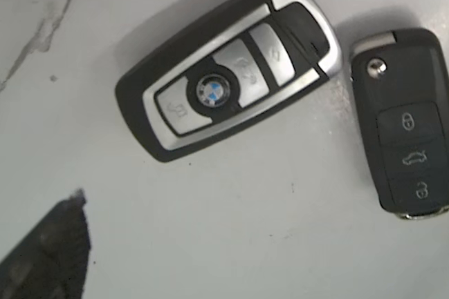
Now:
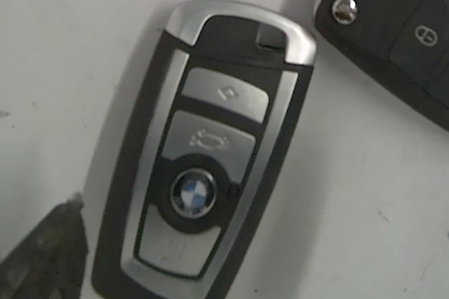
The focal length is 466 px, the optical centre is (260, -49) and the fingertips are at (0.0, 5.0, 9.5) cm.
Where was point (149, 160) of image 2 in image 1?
[203, 53]
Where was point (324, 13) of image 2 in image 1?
[363, 58]
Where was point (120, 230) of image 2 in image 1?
[157, 75]
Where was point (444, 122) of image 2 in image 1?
[374, 171]
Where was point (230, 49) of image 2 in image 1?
[294, 29]
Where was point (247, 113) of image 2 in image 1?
[275, 74]
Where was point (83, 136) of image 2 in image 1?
out of view
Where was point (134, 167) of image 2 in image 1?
[191, 50]
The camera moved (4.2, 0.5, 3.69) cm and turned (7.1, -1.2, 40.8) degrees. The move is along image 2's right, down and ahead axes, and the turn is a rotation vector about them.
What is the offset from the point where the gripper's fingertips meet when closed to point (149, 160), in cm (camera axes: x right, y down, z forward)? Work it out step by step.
Same point in image 1: (203, 53)
Lens distortion: small
Without the rotation = (203, 53) rotated by (-7.1, 1.2, -40.8) degrees = (314, 120)
Disparity in x = 314 - 149 = 165 px
Pixels from centre = 314 - 260 = 54 px
Depth = (focal length * move right - pixels from centre * move ahead) / disparity = (466 * 4.2 - 54 * 3.69) / 165 = (1957.2 - 199.26) / 165 = 1757.94 / 165 = 10.7 cm
Right of the camera: about -2.5 cm
Down from the camera: about 4.5 cm
Offset = (right, down, depth) - fingertips = (-2.5, 4.5, 10.7) - (0.0, 5.0, 9.5) = (-2.5, -0.5, 1.2) cm
Would closing now pinch that exact spot? maybe
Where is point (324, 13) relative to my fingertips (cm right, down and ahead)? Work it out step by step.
Same point in image 1: (363, 58)
Lens distortion: small
Without the rotation = (363, 58) rotated by (-7.1, 1.2, -40.8) degrees = (442, 15)
Disparity in x = 442 - 324 = 118 px
Pixels from centre = 442 - 260 = 182 px
Depth = (focal length * move right - pixels from centre * move ahead) / disparity = (466 * 4.2 - 182 * 3.69) / 118 = (1957.2 - 671.58) / 118 = 1285.62 / 118 = 10.9 cm
Right of the camera = (x - centre x) * depth / focal length = (324 - 260) * 10.9 / 466 = 1.5 cm
Down from the camera = (y - centre y) * depth / focal length = (13 - (-49)) * 10.9 / 466 = 1.5 cm
Offset = (right, down, depth) - fingertips = (1.5, 1.5, 10.9) - (0.0, 5.0, 9.5) = (1.5, -3.5, 1.4) cm
Would closing now pinch that exact spot? no
